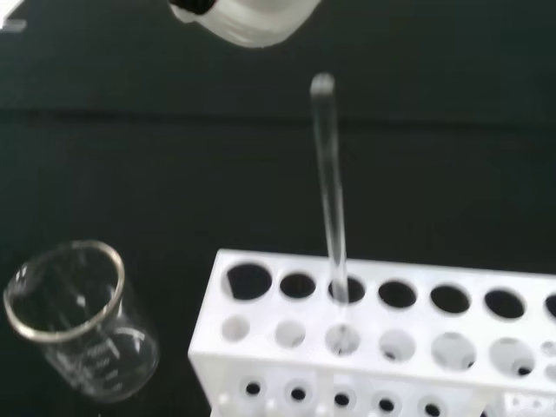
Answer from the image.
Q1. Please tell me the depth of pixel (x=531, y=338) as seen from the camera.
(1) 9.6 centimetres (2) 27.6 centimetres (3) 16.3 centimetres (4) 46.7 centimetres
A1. (2)

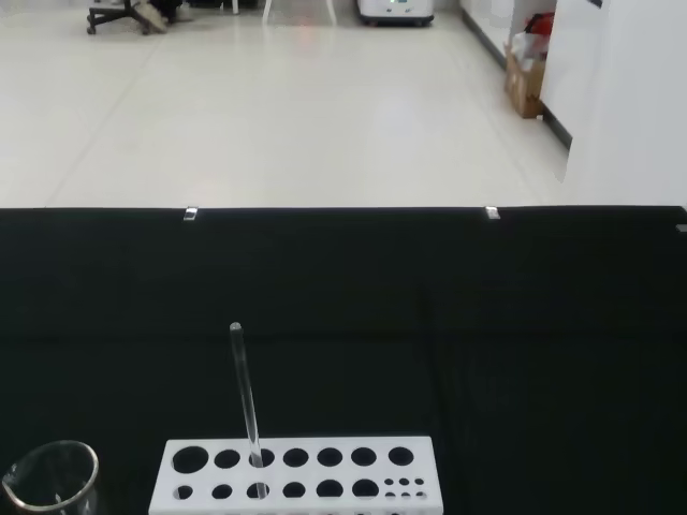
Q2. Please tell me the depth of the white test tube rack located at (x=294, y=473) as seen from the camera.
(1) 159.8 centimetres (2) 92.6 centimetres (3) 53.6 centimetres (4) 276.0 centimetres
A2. (3)

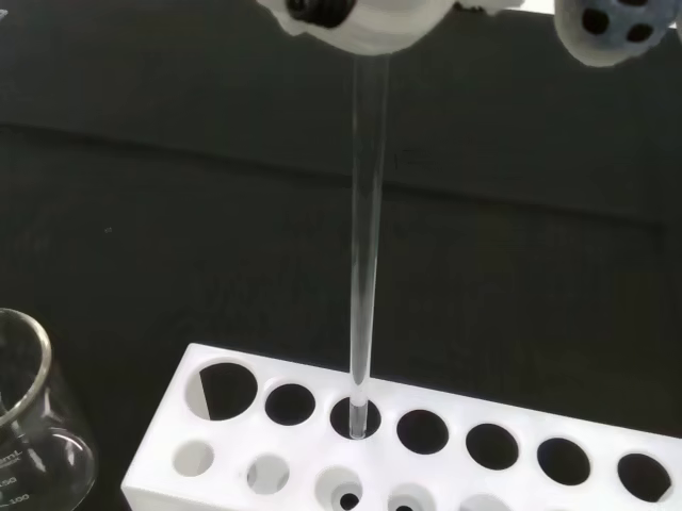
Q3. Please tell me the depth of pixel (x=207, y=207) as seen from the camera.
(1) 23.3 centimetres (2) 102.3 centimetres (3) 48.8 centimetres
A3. (3)

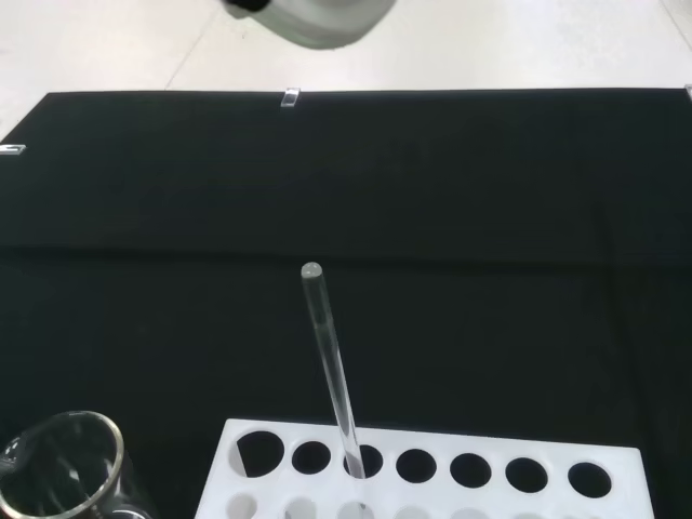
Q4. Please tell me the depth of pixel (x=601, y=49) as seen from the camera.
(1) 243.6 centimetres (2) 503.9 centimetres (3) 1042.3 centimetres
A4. (1)

